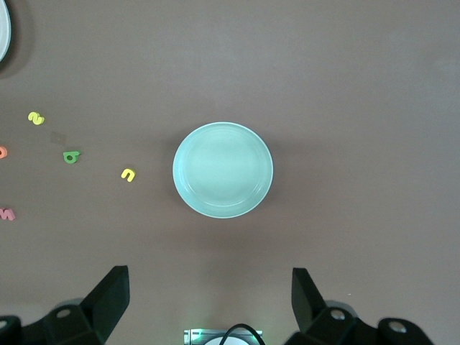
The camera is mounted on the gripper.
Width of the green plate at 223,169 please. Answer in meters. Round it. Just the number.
0.20

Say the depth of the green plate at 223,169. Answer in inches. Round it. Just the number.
23

